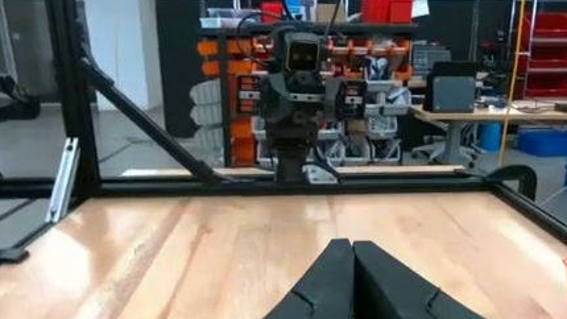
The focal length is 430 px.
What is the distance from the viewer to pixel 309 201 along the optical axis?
2.427 feet

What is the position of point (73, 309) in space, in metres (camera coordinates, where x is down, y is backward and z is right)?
(0.151, -0.435, -0.210)

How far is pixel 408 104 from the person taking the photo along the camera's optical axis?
216.0 centimetres

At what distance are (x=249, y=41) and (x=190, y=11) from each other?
1.356m

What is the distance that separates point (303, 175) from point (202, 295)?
365mm

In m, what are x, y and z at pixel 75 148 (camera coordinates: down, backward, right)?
(-0.017, -0.723, -0.338)

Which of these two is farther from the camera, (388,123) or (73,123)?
(388,123)

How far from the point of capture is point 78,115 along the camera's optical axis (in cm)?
72.4

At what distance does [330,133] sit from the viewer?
7.398ft

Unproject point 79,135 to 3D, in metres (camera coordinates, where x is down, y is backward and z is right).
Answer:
(-0.039, -0.731, -0.335)

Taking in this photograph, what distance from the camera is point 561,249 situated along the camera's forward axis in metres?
0.540

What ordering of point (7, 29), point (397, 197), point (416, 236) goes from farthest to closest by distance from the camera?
point (7, 29) → point (397, 197) → point (416, 236)

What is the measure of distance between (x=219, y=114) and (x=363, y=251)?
2.618m

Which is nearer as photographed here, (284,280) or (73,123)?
(284,280)

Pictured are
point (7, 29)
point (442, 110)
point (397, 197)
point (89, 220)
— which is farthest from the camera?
point (7, 29)

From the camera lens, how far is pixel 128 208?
70.5 cm

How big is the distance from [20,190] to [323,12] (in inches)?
69.52

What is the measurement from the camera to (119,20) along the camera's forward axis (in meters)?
4.408

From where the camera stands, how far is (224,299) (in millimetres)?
444

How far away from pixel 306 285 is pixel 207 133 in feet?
8.792

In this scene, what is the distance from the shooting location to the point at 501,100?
2.371 meters

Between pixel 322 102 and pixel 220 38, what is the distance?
204.1 cm
